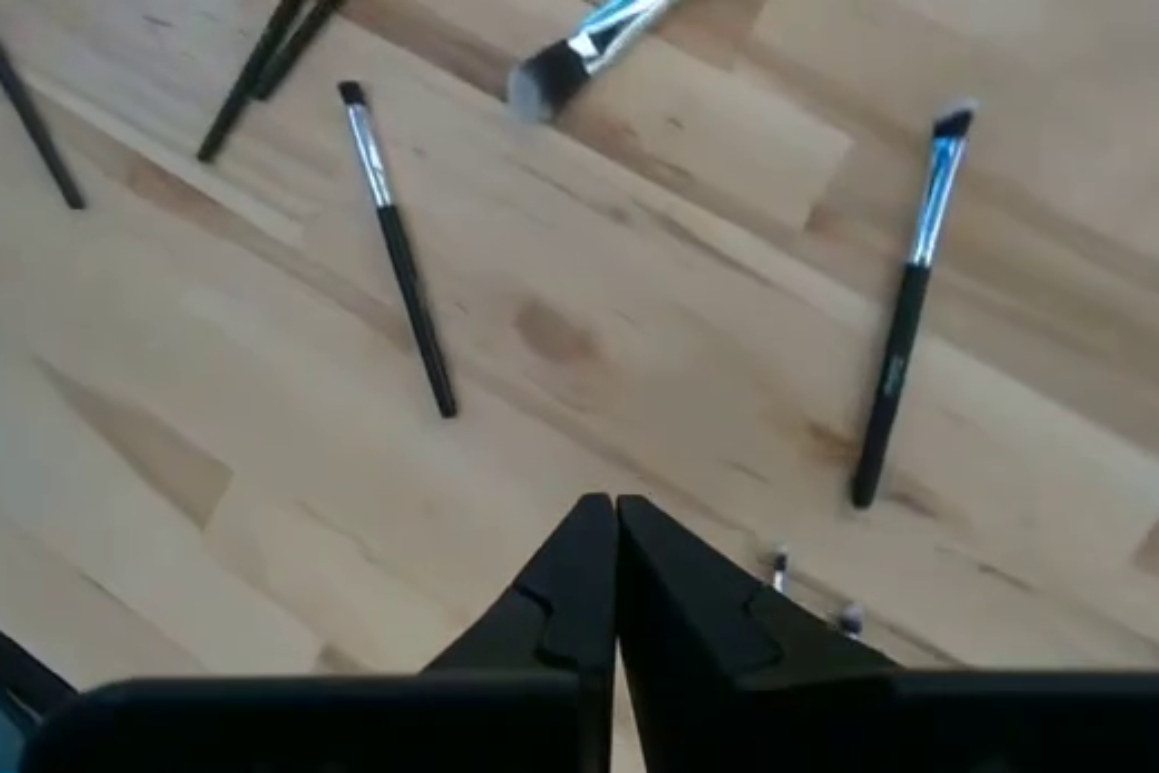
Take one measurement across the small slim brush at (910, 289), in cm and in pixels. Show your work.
Real size: about 13.6 cm
Endpoints: (854, 507), (958, 104)
Size in the image = sqrt((958 - 854)^2 + (507 - 104)^2) = 416 px
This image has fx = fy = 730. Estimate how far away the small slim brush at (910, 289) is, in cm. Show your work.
Depth = focal length * real size / size in the image = 730 * 13.6 / 416 = 23.9 cm
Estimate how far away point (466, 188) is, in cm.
26.9
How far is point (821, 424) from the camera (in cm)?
24.8
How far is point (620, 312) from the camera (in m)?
0.260
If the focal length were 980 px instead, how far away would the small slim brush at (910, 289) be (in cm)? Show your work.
Depth = focal length * real size / size in the image = 980 * 13.6 / 416 = 32.0 cm
